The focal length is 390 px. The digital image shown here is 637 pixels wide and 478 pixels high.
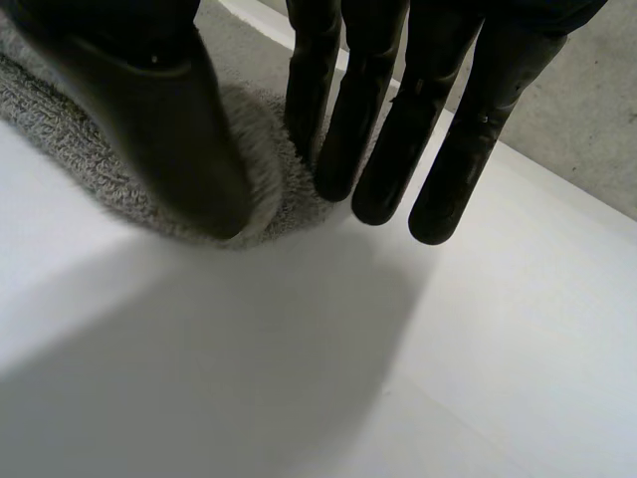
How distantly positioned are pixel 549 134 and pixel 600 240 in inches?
9.99

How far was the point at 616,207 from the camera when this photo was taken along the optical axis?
1.763 ft

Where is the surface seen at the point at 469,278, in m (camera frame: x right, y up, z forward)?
(0.075, -0.021, 0.191)

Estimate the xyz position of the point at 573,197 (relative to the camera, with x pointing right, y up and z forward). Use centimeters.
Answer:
(31.5, 4.6, 47.3)

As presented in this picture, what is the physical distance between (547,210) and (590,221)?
0.274ft

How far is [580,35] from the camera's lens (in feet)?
1.621

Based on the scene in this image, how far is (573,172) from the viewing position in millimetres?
548

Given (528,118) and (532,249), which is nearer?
(532,249)

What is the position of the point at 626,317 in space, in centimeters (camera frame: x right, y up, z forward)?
(18.4, -4.8, 23.0)

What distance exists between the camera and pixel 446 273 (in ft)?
0.611

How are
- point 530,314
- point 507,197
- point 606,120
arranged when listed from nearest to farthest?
point 530,314 → point 507,197 → point 606,120

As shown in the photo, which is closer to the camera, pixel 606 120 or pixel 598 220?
pixel 598 220

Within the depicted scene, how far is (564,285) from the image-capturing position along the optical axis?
0.228 metres

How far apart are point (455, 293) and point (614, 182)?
19.81 inches

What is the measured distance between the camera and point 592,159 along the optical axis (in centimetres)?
53.3

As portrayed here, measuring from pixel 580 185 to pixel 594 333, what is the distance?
438mm

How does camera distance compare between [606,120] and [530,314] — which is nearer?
[530,314]

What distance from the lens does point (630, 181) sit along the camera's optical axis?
0.521m

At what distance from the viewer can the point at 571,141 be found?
537 mm

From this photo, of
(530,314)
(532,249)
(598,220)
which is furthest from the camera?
(598,220)

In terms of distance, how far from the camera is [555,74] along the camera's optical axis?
1.703ft

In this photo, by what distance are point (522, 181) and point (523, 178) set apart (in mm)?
21

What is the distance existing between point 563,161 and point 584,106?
0.076m
